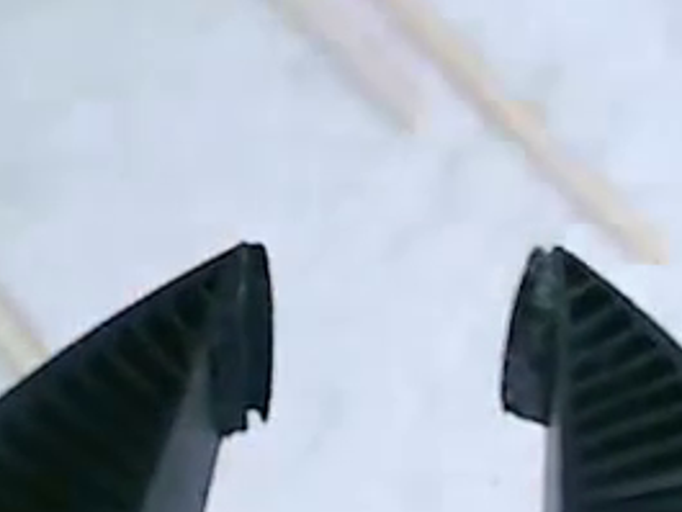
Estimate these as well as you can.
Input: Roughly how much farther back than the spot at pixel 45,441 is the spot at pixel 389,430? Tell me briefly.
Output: 130 mm more distance.
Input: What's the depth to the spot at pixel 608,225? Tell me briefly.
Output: 237 mm, roughly.
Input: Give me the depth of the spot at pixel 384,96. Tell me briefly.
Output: Looks like 227 mm.
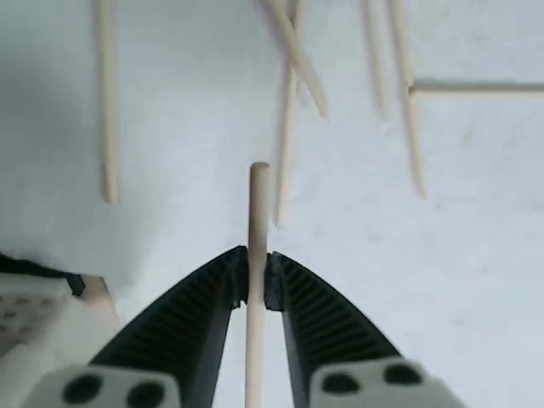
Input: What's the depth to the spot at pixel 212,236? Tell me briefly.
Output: 218 mm, roughly.
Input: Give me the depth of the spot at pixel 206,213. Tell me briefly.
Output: Looks like 213 mm.
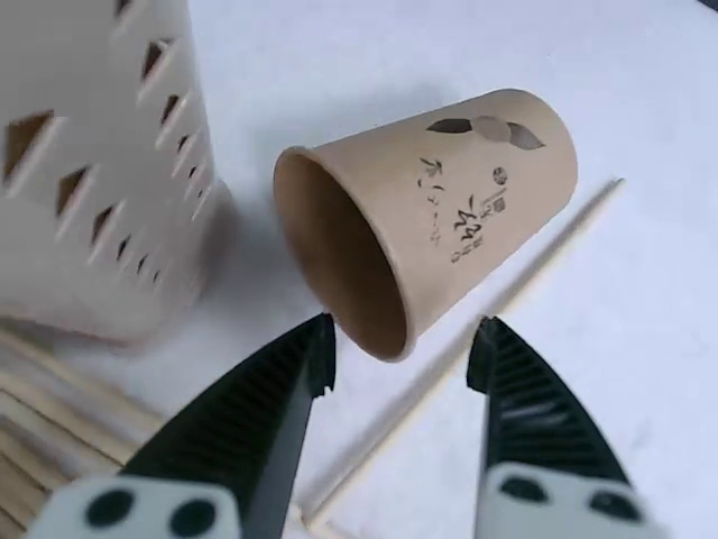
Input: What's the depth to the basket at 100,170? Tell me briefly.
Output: 85 mm, roughly.
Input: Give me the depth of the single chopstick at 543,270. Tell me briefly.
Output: Looks like 206 mm.
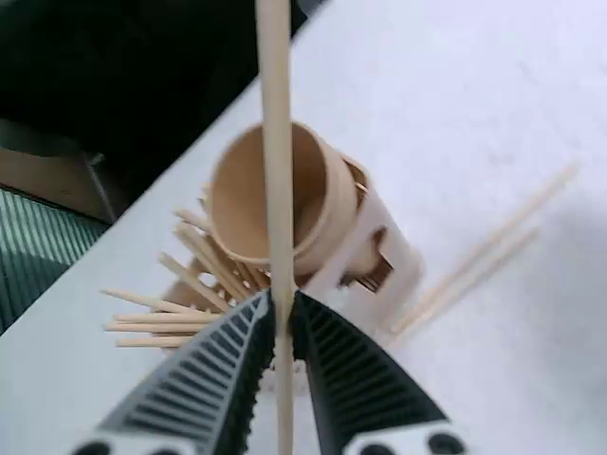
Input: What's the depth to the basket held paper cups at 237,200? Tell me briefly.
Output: 245 mm, roughly.
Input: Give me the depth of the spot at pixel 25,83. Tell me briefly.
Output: Looks like 516 mm.
